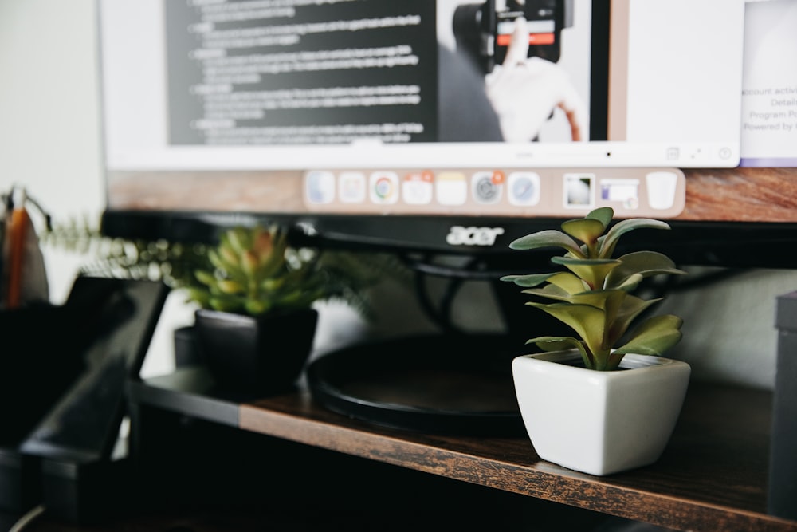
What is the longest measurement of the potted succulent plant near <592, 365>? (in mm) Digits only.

134

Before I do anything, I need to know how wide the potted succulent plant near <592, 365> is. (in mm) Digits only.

86

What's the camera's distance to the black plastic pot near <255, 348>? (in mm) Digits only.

738

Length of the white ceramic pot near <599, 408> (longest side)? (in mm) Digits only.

81

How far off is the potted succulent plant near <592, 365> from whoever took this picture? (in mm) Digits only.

598

